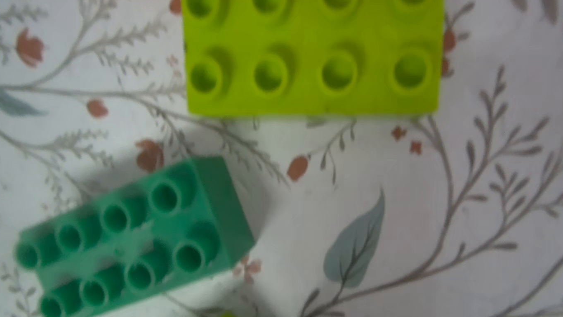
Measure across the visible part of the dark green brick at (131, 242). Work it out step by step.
Physical span ≈ 6.6 cm
Endpoints: (38, 278), (240, 201)
Span in pixels = √((240 - 38)² + (278 - 201)²) = 216 px
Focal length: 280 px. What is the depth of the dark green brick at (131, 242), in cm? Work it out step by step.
Depth = focal length × physical span / span in pixels = 280 × 6.6 / 216 = 8.6 cm
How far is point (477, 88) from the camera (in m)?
0.081
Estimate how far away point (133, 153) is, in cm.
9.8
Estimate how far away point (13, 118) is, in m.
0.103
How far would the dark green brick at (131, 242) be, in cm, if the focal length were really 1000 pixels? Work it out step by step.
Depth = focal length × physical span / span in pixels = 1000 × 6.6 / 216 = 30.6 cm
